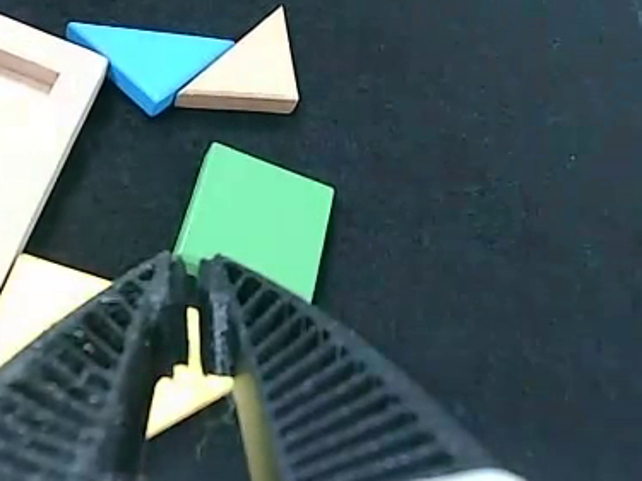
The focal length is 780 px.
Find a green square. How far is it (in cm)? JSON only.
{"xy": [257, 221], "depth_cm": 18.8}
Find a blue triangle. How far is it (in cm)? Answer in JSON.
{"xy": [149, 57], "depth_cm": 20.4}
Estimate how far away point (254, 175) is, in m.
0.19
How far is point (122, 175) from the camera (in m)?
0.20
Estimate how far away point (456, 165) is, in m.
0.23
